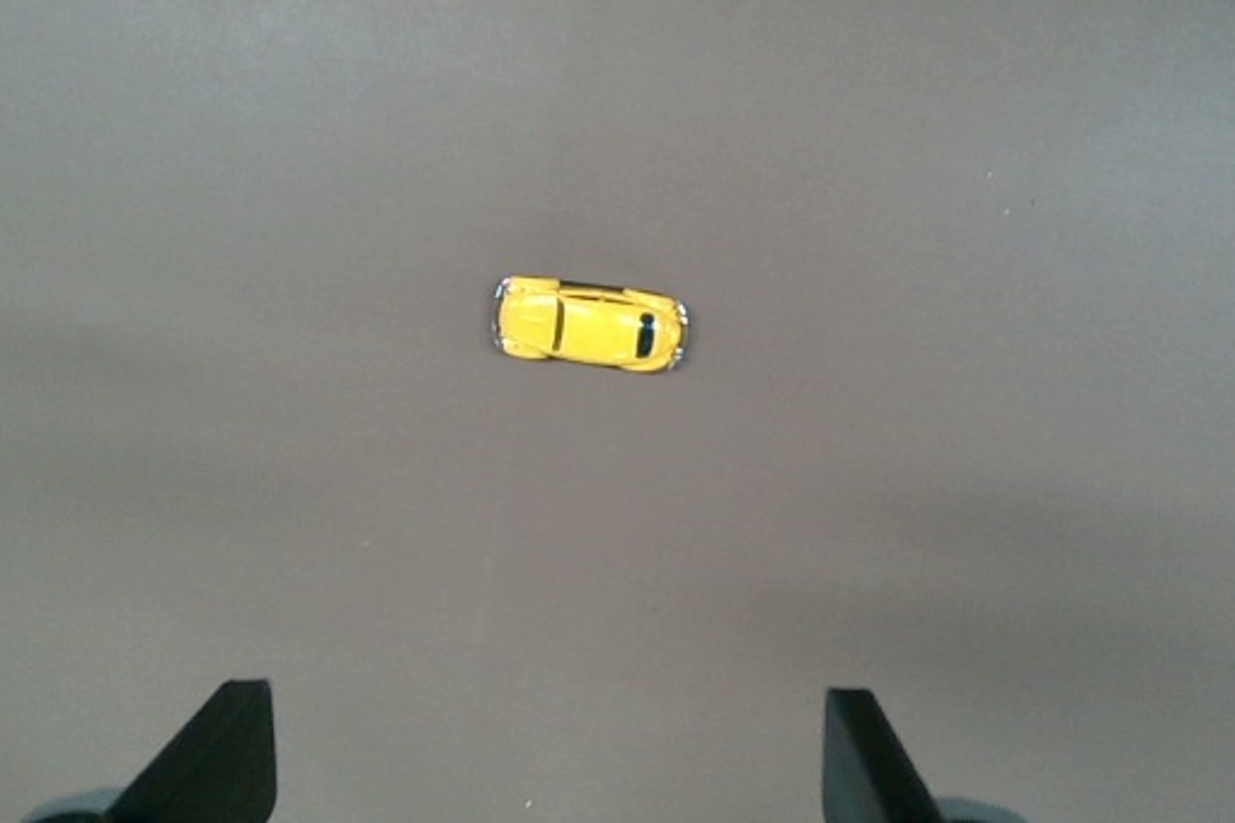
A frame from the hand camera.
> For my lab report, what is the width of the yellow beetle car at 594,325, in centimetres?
4.5 centimetres.
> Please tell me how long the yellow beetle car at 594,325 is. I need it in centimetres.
11.2 centimetres.
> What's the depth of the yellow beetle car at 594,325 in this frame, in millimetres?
526 millimetres.
